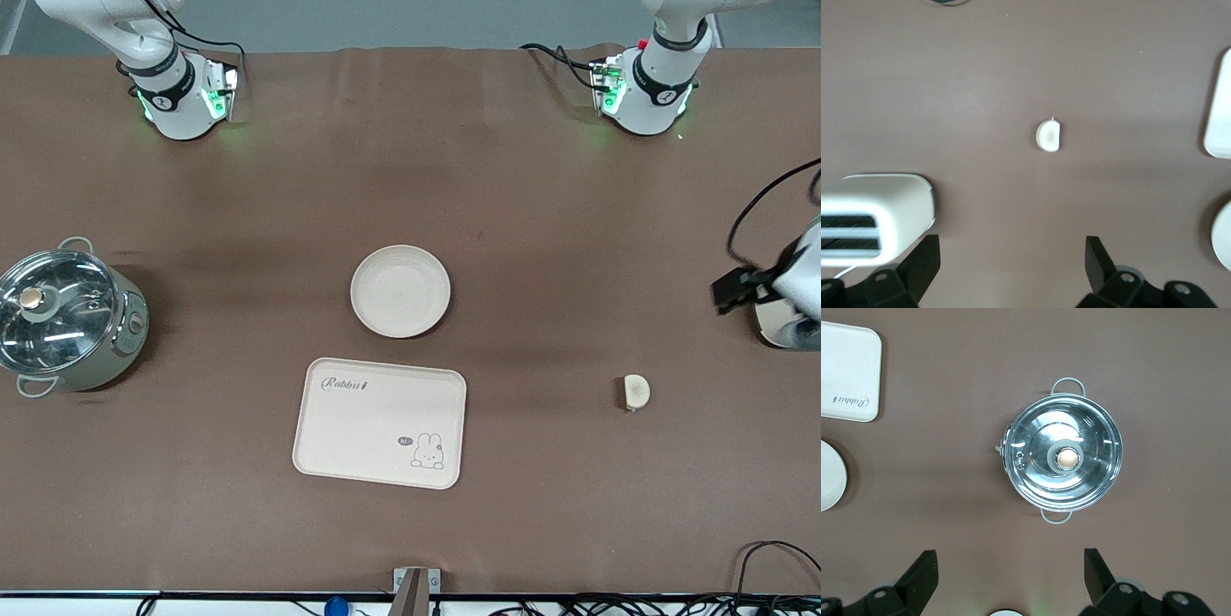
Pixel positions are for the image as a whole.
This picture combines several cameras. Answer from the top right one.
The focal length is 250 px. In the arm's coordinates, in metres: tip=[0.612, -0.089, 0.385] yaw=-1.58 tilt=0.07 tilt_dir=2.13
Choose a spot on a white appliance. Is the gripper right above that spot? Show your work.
White appliance: pixel (875, 215)
Going straight down, the gripper lands at: (1034, 162)
Gap right in the image ≈ -0.264 m
Gap up in the image ≈ -0.062 m
Image right, in the arm's axes = (cos(yaw), sin(yaw)) = (cos(-1.58), sin(-1.58)) = (-0.009, -1.000)
Image up, in the arm's axes = (-sin(yaw), cos(yaw)) = (1.000, -0.009)
Move = gap right × image right + gap up × image up = -0.264 × (-0.009, -1.000) + (-0.062) × (1.000, -0.009) = (-0.060, 0.265) m
New position = tip + move = (0.612, -0.089) + (-0.060, 0.265) = (0.552, 0.176) m
Length of the move = √((-0.060)² + 0.265²) = 0.272 m
Lined up (within 0.02 m)? 0.272 ≥ 0.02, so no
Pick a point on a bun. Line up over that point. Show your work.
Bun: pixel (1048, 135)
Going straight down, the gripper lands at: (1034, 162)
Gap right in the image ≈ 0.031 m
Gap up in the image ≈ 0.060 m
Image right, in the arm's axes = (cos(yaw), sin(yaw)) = (cos(-1.58), sin(-1.58)) = (-0.009, -1.000)
Image up, in the arm's axes = (-sin(yaw), cos(yaw)) = (1.000, -0.009)
Move = gap right × image right + gap up × image up = 0.031 × (-0.009, -1.000) + 0.060 × (1.000, -0.009) = (0.060, -0.032) m
New position = tip + move = (0.612, -0.089) + (0.060, -0.032) = (0.672, -0.121) m
Length of the move = √(0.060² + (-0.032)²) = 0.068 m
Lined up to begin with (within 0.02 m)? 0.068 ≥ 0.02, so no
